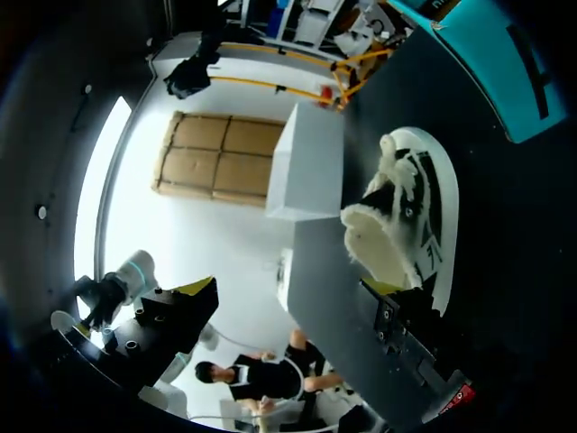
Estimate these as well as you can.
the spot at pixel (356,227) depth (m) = 0.20
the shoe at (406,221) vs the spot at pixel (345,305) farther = spot at pixel (345,305)
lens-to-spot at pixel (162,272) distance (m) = 1.39
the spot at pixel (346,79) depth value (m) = 1.77
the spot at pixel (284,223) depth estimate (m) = 1.66
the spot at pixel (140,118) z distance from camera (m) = 1.48
